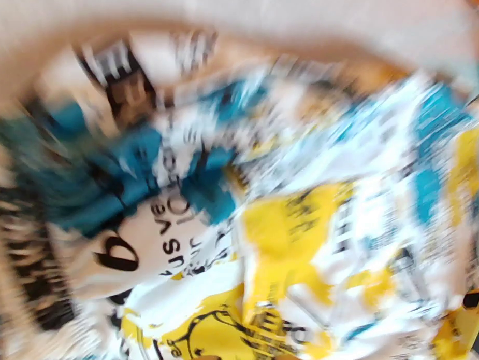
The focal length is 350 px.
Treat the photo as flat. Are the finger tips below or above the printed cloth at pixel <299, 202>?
In the photo, the finger tips are below the printed cloth at pixel <299, 202>.

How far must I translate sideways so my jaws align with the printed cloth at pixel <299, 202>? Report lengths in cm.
4.0 centimetres to the right, more or less.

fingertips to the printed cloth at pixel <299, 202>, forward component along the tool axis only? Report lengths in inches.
Looks like 3.3 inches.

